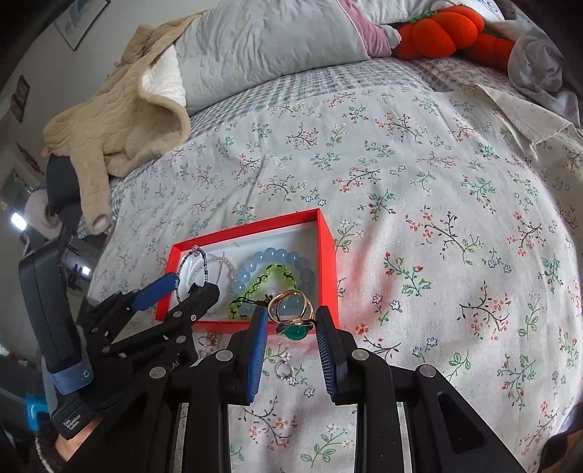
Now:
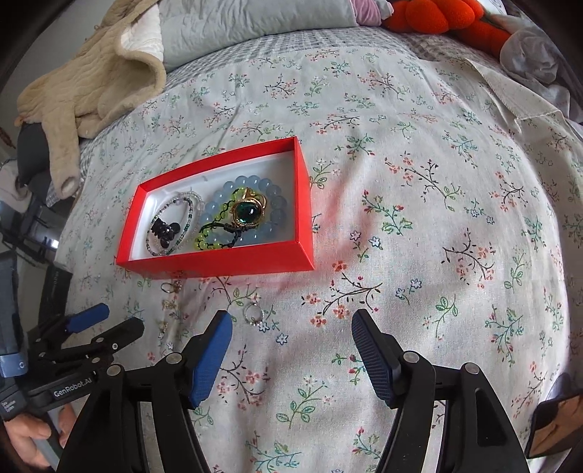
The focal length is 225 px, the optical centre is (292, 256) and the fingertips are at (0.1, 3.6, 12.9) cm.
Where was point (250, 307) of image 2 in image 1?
[281, 364]
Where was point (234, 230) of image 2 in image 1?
[265, 305]
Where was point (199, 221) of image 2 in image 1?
[233, 289]
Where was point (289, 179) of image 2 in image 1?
[313, 250]
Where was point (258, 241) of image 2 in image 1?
[287, 310]
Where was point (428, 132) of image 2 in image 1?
[447, 180]
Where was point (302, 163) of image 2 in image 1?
[326, 235]
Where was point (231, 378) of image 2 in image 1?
[262, 423]
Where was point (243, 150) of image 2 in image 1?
[270, 220]
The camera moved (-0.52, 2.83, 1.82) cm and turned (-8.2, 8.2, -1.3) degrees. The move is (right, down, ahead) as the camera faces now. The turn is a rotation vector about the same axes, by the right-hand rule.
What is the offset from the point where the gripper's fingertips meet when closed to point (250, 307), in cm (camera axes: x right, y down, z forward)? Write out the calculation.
Match in image 1: (281, 364)
Lens distortion: too large to triangulate
Depth ~ 17.6 cm
Right of the camera ~ -3.4 cm
Down from the camera ~ 4.1 cm
From the fingertips = (right, down, depth) - fingertips = (-3.4, 4.1, 17.6) - (0.1, 3.6, 12.9) = (-3.5, 0.5, 4.7) cm
Would the fingertips close on that exact spot? no
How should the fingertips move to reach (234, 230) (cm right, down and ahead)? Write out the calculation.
Match in image 1: (265, 305)
Lens distortion: small
Corrected for the turn = (265, 305) rotated by (8.2, -8.2, 1.3) degrees = (232, 272)
Disparity in y = 272 - 230 = 42 px
Pixels from centre = 272 - 256 = 16 px
Depth = (focal length * move down - pixels from centre * move ahead) / disparity = (225 * 2.83 - 16 * 1.82) / 42 = (636.75 - 29.12) / 42 = 607.63 / 42 = 14.5 cm
Right of the camera ~ -3.9 cm
Down from the camera ~ -1.7 cm
From the fingertips = (right, down, depth) - fingertips = (-3.9, -1.7, 14.5) - (0.1, 3.6, 12.9) = (-4.0, -5.3, 1.6) cm
Would the fingertips close on that exact spot? no
